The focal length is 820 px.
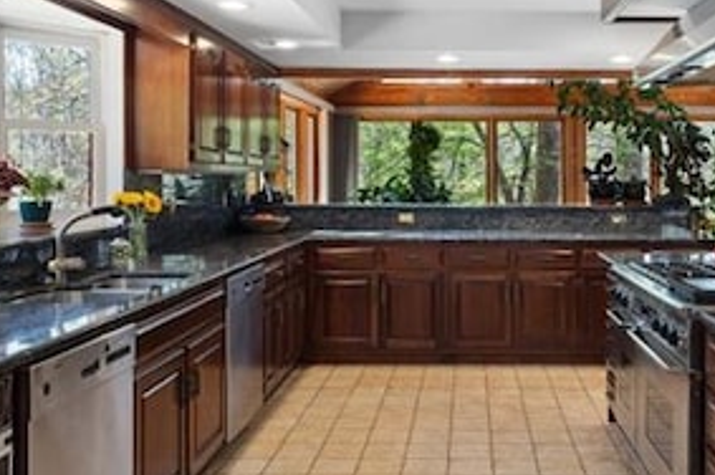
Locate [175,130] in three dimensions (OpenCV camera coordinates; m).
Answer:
(-0.93, -0.58, 4.52)

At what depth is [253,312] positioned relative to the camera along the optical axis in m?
4.43

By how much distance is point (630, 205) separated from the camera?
6003 mm

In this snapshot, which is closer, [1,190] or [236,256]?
[1,190]

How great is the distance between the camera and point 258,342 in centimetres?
454

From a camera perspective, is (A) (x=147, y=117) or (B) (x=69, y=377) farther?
(A) (x=147, y=117)

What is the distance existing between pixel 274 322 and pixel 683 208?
316cm

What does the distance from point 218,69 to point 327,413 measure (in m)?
2.11

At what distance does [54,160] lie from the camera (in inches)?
194

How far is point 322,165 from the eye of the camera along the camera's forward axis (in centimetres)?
990

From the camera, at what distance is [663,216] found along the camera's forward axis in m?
5.97

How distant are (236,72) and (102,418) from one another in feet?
10.5

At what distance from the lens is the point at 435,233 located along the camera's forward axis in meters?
6.06

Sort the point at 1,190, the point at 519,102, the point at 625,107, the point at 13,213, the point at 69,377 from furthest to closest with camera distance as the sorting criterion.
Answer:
the point at 519,102 → the point at 625,107 → the point at 13,213 → the point at 1,190 → the point at 69,377

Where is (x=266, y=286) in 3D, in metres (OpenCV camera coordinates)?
(-0.48, 0.26, 4.73)

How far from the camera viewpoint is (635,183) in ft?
20.1

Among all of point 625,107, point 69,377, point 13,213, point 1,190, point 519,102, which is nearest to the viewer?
point 69,377

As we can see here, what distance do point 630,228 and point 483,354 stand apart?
1.46 meters

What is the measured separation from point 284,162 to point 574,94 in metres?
2.97

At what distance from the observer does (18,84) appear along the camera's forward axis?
4806 millimetres

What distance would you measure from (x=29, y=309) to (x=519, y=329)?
11.8 ft

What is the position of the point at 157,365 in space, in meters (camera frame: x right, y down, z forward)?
(-0.67, 0.44, 3.06)

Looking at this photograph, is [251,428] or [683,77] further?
[251,428]
